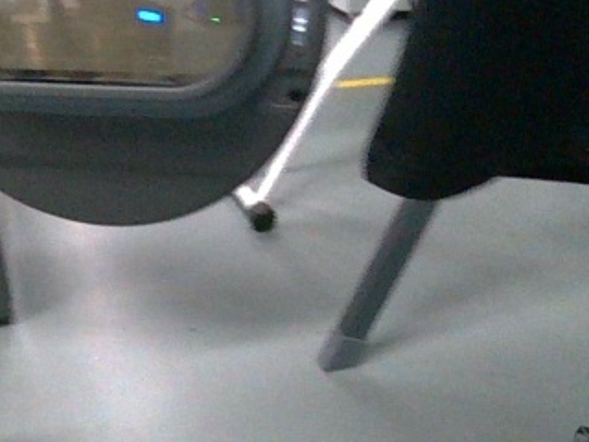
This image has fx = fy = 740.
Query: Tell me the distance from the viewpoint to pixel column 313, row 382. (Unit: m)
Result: 0.952
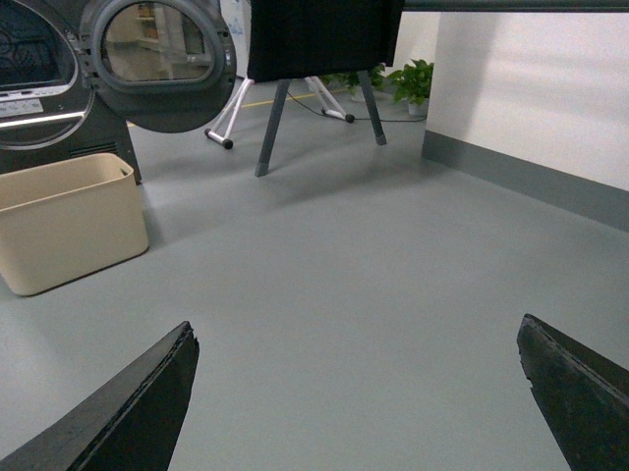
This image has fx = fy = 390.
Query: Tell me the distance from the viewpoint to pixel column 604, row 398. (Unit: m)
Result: 0.072
